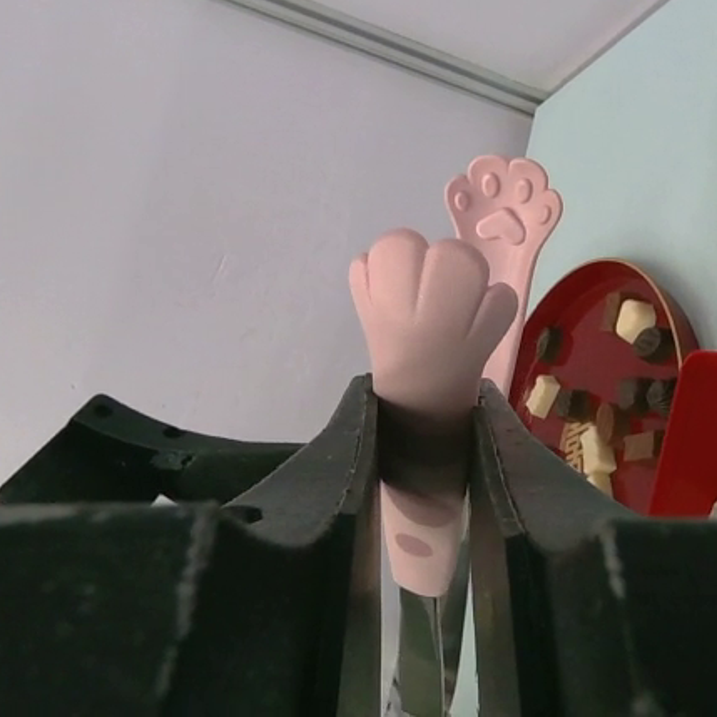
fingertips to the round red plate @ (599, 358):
42 cm
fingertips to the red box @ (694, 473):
25 cm
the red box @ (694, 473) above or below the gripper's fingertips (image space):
below
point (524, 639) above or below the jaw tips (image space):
below
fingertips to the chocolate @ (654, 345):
34 cm
